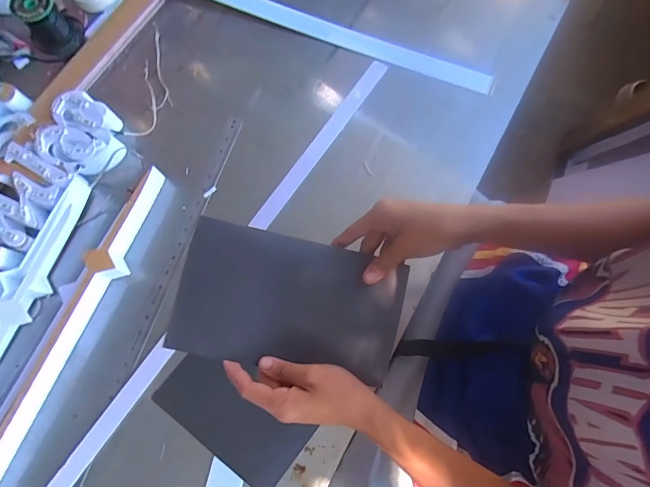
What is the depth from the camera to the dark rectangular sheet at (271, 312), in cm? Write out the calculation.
Edges: (179, 282), (397, 333)
Physical span parallel to the image plane ≈ 23.7 cm
Apparent span = √((397 − 179)² + (333 − 282)²) = 224 px
Focal length ≈ 370 px
Distance from the camera = focal length × physical span / apparent span = 370 × 23.7 / 224 = 39.1 cm
